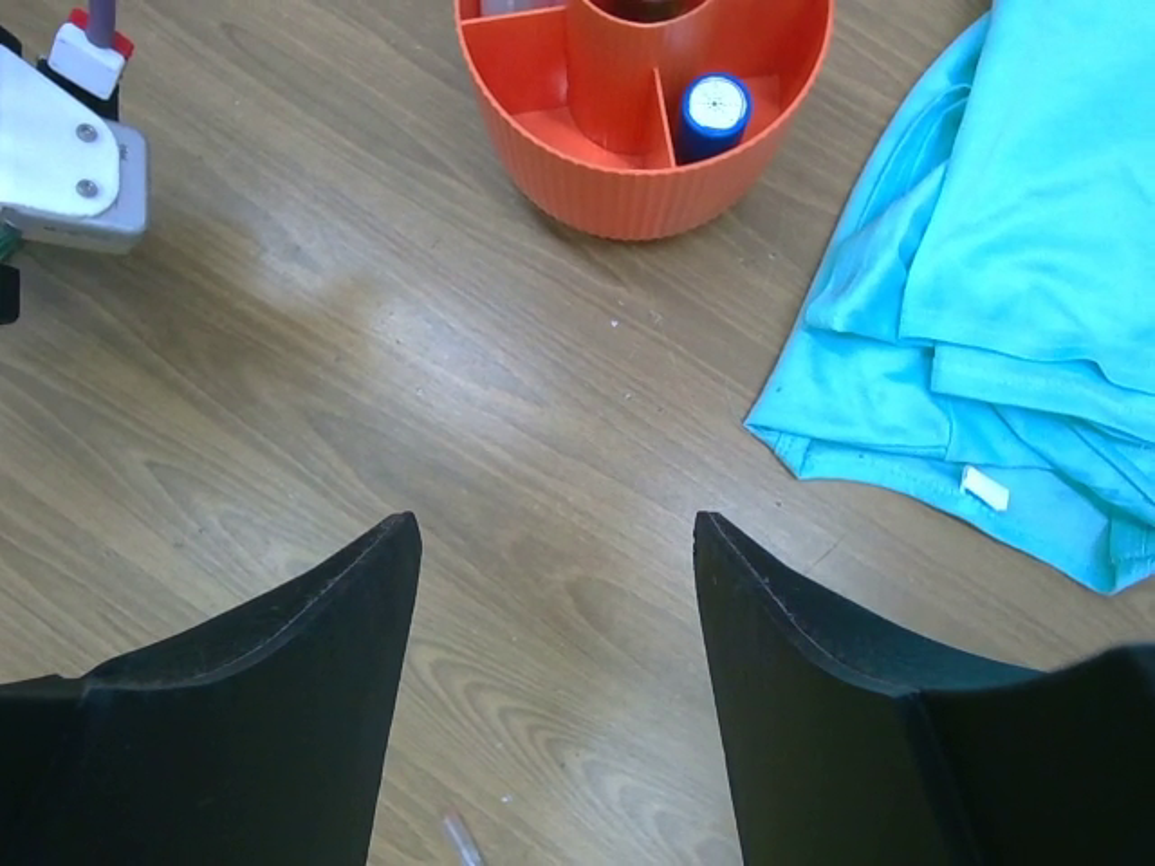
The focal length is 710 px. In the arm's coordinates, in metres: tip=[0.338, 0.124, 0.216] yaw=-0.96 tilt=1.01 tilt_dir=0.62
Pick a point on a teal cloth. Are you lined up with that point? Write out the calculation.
Teal cloth: pixel (977, 329)
Going straight down, the gripper lands at: (576, 534)
Gap right in the picture: about 0.193 m
Gap up in the picture: about 0.096 m
Picture right, in the arm's axes = (cos(yaw), sin(yaw)) = (cos(-0.96), sin(-0.96)) = (0.574, -0.819)
Picture up, in the arm's axes = (-sin(yaw), cos(yaw)) = (0.819, 0.574)
Move = gap right * picture right + gap up * picture up = 0.193 * (0.574, -0.819) + 0.096 * (0.819, 0.574) = (0.189, -0.103) m
New position = tip + move = (0.338, 0.124) + (0.189, -0.103) = (0.527, 0.021) m
Length of the move = sqrt(0.189^2 + (-0.103)^2) = 0.215 m
Lined up (within 0.02 m)? 0.215 >= 0.02, so no
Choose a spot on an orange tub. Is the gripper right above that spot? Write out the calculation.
Orange tub: pixel (580, 85)
Going straight down, the gripper lands at: (576, 534)
Gap right in the picture: about 0.004 m
Gap up in the picture: about 0.195 m
Picture right, in the arm's axes = (cos(yaw), sin(yaw)) = (cos(-0.96), sin(-0.96)) = (0.574, -0.819)
Picture up, in the arm's axes = (-sin(yaw), cos(yaw)) = (0.819, 0.574)
Move = gap right * picture right + gap up * picture up = 0.004 * (0.574, -0.819) + 0.195 * (0.819, 0.574) = (0.162, 0.109) m
New position = tip + move = (0.338, 0.124) + (0.162, 0.109) = (0.500, 0.233) m
Length of the move = sqrt(0.162^2 + 0.109^2) = 0.195 m
Lined up (within 0.02 m)? 0.195 >= 0.02, so no
